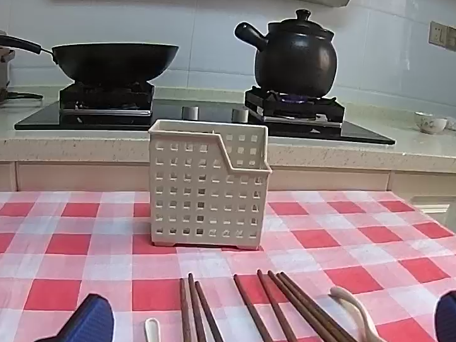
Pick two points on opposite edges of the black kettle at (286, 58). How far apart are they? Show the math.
Actual size ≈ 19.8 cm
Edge pixels: (254, 66), (333, 48)
Size in the image = √((333 - 254)² + (66 - 48)²) = 81 px
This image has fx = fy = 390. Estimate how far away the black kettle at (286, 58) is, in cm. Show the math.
Depth = focal length · actual size / size in the image = 390 · 19.8 / 81 = 95.3 cm
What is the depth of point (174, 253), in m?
0.465
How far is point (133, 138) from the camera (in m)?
0.613
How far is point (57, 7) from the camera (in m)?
0.967
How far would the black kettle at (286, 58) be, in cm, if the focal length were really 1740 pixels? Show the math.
Depth = focal length · actual size / size in the image = 1740 · 19.8 / 81 = 425.3 cm
